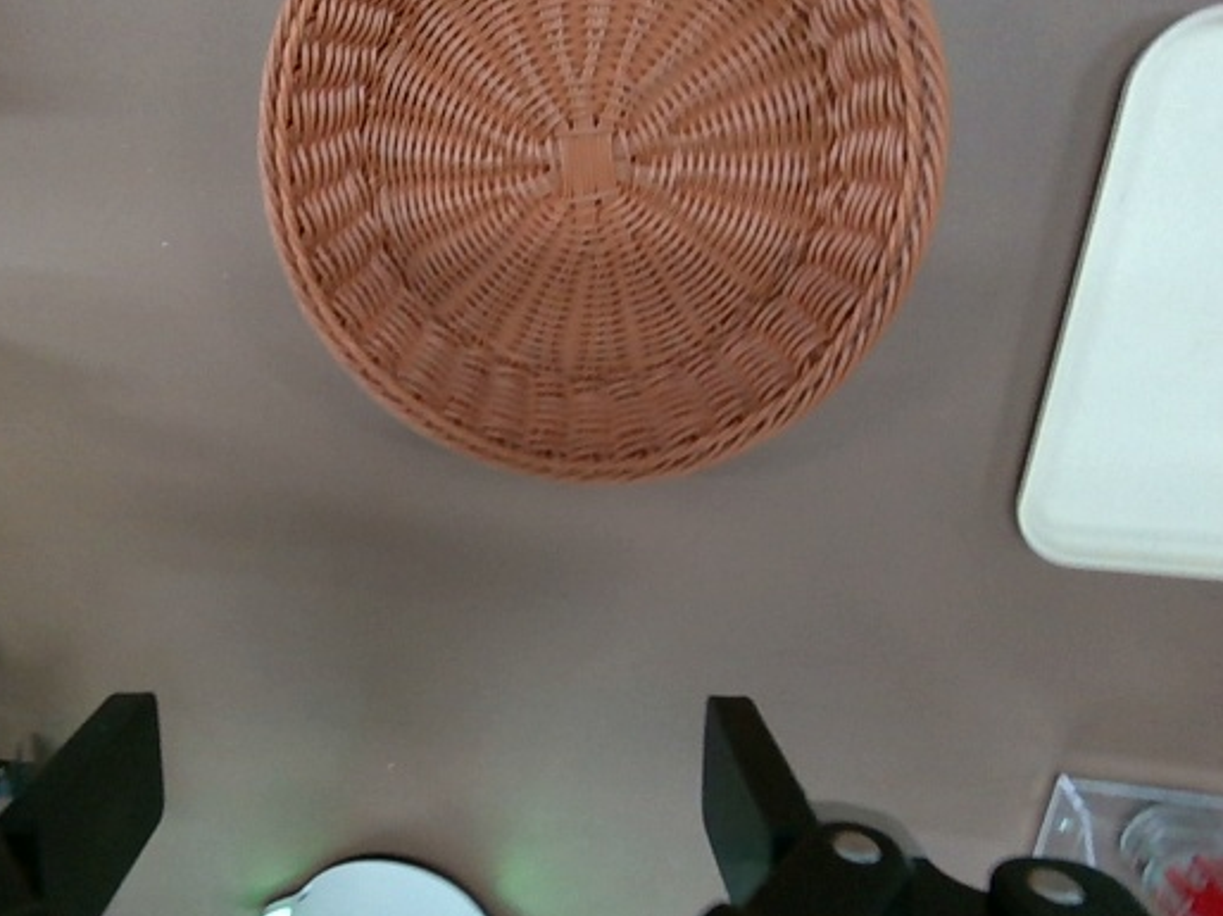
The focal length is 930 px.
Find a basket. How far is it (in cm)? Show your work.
Position in the image: (605, 143)
Opposite edges: (262, 154), (943, 154)
Apparent size = 943 - 262 = 681 px
Physical size: about 28.8 cm
Distance from the camera = focal length * physical size / apparent size = 930 * 28.8 / 681 = 39.3 cm
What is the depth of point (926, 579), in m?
0.503
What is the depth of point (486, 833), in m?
0.615
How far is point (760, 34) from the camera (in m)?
0.404
